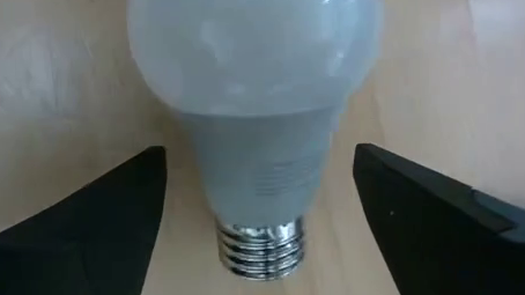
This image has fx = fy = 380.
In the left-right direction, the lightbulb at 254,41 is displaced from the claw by 7 millimetres to the left.
